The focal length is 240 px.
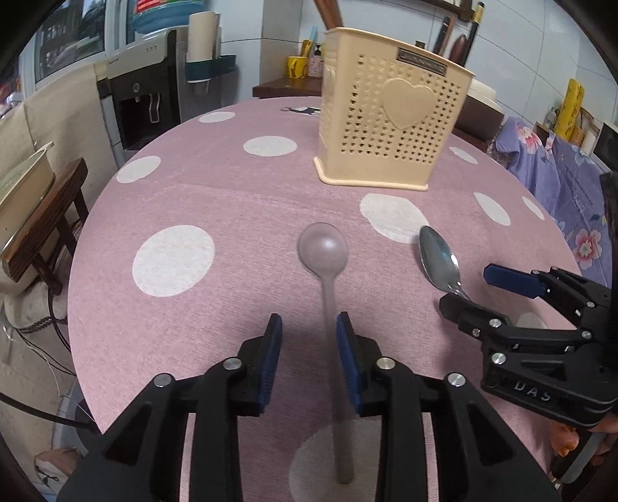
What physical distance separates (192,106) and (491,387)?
0.875 metres

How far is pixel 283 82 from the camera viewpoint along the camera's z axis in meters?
0.670

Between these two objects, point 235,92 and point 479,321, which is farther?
point 235,92

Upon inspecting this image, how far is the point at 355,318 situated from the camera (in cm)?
13.9

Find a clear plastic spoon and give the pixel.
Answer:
[323,248]

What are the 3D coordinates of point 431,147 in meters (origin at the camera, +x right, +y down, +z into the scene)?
(0.126, -0.115, 0.202)

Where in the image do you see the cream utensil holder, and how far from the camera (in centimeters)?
(390, 128), 18.4 centimeters

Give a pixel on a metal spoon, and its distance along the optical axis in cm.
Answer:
(438,258), 15.9 cm

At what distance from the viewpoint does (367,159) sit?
0.211 metres

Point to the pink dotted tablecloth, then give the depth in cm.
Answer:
[193, 200], 19.8 cm

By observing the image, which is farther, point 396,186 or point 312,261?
point 396,186

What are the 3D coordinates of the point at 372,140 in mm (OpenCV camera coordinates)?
(59, -111, 197)

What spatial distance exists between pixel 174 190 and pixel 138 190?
52 millimetres

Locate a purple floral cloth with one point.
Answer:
(560, 173)

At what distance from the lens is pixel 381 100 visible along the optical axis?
0.529 ft

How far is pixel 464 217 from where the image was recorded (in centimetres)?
22.3

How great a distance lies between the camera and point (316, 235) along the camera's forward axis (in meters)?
0.165

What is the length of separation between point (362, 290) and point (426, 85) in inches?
7.31

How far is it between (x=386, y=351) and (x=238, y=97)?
36.16 inches

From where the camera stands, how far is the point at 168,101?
48.0cm

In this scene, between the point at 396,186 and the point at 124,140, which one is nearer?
the point at 396,186

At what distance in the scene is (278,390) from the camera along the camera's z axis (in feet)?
0.356
